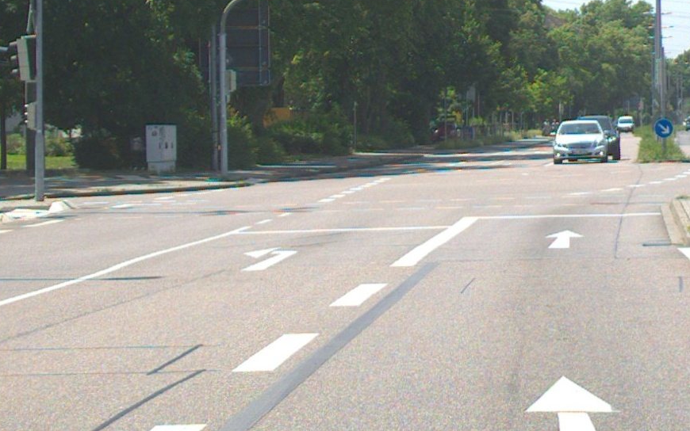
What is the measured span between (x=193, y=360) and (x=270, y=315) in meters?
3.90

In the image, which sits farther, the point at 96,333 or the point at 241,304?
the point at 241,304

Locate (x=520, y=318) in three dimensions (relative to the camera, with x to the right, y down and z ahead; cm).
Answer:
(136, 79, 2108)

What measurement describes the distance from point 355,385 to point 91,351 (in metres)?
3.57

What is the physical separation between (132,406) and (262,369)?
215 centimetres

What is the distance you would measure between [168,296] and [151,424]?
10661mm

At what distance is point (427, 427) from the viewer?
536 inches

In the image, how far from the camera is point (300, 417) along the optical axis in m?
14.3

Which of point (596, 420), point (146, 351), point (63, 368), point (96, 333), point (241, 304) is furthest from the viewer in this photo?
point (241, 304)

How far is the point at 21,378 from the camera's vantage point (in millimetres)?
16917

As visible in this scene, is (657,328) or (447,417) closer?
(447,417)

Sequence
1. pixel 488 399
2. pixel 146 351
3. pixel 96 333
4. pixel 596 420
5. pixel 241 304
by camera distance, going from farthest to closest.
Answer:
pixel 241 304 → pixel 96 333 → pixel 146 351 → pixel 488 399 → pixel 596 420

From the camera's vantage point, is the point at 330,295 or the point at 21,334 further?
the point at 330,295

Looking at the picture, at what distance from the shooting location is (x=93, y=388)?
53.5 ft

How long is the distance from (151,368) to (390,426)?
3948 mm

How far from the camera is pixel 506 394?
15.1 metres

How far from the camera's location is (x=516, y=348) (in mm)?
18103

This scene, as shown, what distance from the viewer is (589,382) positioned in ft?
51.8

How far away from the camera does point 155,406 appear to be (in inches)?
593

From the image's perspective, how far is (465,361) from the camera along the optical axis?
17.3m

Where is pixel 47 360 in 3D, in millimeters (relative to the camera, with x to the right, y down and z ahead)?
(-1983, 959, 18318)

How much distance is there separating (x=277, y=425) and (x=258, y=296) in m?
10.7

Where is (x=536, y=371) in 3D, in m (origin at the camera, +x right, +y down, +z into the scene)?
(1.17, 0.95, 16.57)
